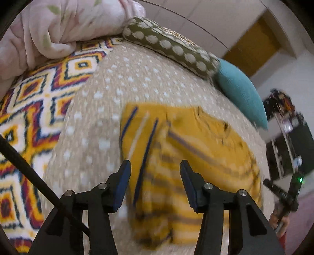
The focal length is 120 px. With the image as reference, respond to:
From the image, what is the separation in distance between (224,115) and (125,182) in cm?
41.6

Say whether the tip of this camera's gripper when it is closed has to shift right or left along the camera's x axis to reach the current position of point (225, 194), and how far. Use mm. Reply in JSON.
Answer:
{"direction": "right", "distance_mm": 50}

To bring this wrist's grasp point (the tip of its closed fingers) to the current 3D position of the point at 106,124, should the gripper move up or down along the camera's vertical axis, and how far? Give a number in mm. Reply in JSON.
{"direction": "up", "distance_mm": 47}

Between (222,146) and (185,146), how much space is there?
12.8 cm

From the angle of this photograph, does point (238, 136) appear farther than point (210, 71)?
No

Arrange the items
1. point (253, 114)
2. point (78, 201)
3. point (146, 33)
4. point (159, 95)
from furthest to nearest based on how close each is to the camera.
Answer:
point (253, 114) > point (146, 33) > point (159, 95) > point (78, 201)

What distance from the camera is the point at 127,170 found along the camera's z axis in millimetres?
103

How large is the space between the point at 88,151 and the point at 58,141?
50 millimetres

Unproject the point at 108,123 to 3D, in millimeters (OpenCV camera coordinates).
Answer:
(-75, -13, 181)

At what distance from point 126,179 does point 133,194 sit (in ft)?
0.178

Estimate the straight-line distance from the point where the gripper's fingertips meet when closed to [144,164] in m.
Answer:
0.034

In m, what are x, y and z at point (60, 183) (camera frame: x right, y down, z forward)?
(-0.122, 0.065, 0.108)

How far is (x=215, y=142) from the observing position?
0.243m

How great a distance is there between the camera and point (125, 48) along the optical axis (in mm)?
328

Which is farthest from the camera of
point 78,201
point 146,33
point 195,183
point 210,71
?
point 210,71

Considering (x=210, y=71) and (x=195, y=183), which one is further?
(x=210, y=71)

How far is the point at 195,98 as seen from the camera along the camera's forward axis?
1.134 ft

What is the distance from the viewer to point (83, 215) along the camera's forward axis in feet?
0.337

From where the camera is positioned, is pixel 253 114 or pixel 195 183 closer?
pixel 195 183

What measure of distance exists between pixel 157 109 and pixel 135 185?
140 millimetres

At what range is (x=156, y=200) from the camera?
0.134 meters

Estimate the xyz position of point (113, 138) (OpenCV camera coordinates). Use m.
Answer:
(-0.064, 0.009, 0.175)

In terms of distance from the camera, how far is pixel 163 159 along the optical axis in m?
0.168

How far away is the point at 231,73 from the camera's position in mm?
385

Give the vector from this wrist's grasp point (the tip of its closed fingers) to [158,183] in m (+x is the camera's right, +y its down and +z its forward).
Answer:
(0.003, 0.031, 0.016)

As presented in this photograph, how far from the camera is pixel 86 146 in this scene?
14.8 centimetres

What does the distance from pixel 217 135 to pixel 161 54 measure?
36.4cm
